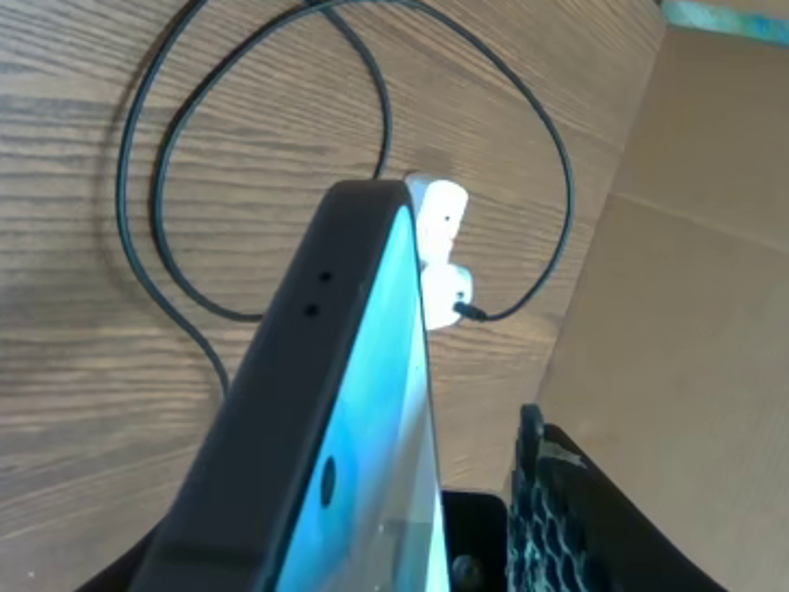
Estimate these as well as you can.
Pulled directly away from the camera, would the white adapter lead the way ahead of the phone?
Yes.

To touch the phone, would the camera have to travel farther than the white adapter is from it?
No.

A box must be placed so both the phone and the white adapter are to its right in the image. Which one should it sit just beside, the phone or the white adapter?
The phone.

